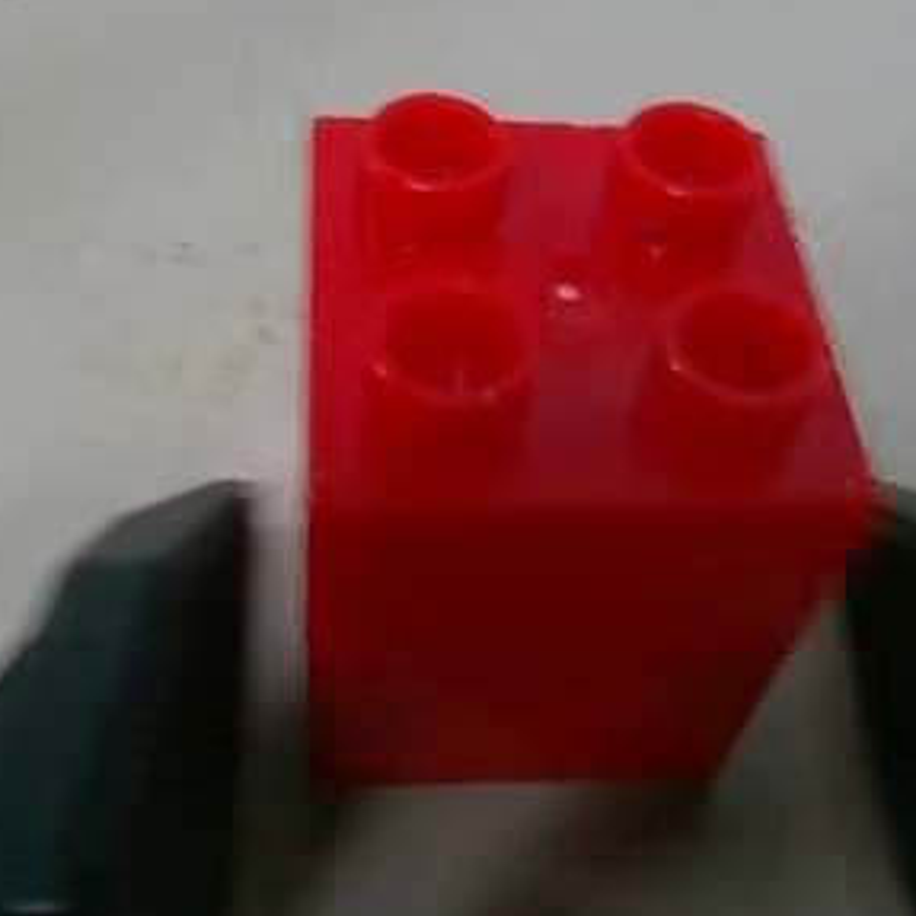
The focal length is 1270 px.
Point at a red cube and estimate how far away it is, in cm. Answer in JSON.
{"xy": [588, 467], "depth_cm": 7.2}
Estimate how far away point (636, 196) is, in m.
0.081
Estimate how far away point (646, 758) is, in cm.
9.2
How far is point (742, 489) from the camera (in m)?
0.071
